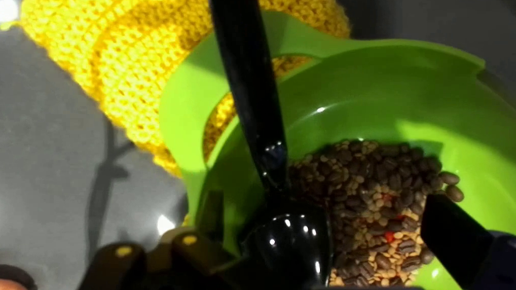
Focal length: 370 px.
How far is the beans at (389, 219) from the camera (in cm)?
24.7
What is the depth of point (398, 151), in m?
0.239
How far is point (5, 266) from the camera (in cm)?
27.2
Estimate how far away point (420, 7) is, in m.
0.269
